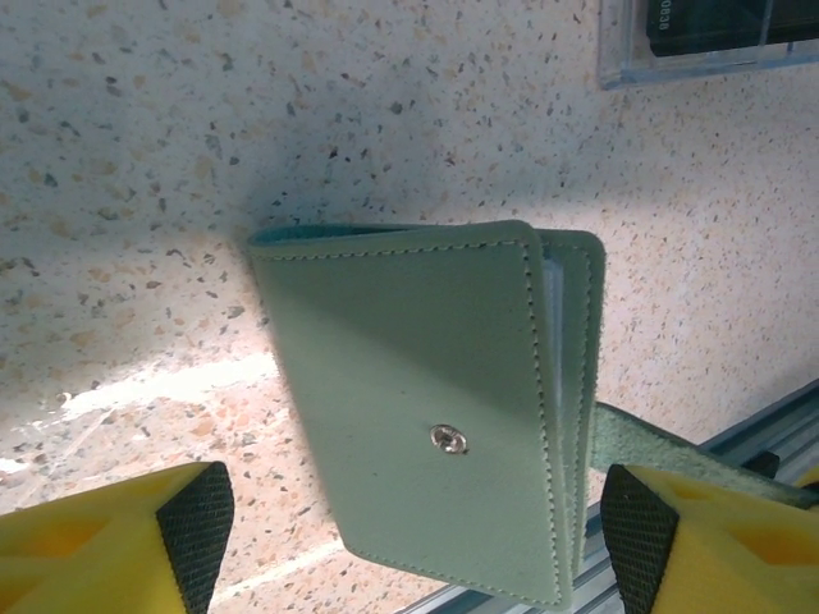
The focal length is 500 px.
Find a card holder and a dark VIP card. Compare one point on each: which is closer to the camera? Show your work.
Card holder: pixel (437, 346), depth ≈ 10.6 cm
Dark VIP card: pixel (683, 26), depth ≈ 17.0 cm
Compare the depths: 10.6 < 17.0
Closer to the camera: card holder
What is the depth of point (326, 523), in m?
0.165
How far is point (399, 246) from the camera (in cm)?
9.9
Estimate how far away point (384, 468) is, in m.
0.133
